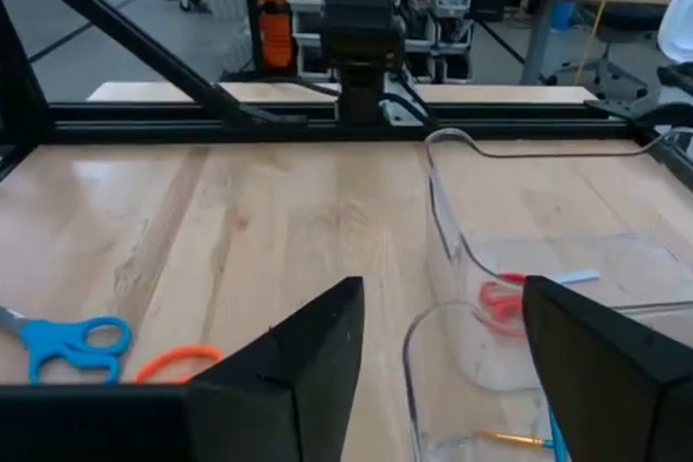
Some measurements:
Which direction should a lid resting on the blue scissors seen at x=54, y=338 be shifted in the image to cover the orange-handled scissors seen at x=182, y=352 instead, right or left?

right

Which way should I push the orange-handled scissors seen at x=182, y=352 to get it closer to the blue scissors seen at x=54, y=338: right or left, from the camera's view?

left

To close the horizontal gap between the handle seen at x=84, y=360 and the gripper by moving only the gripper, should it be shifted right or left?

left

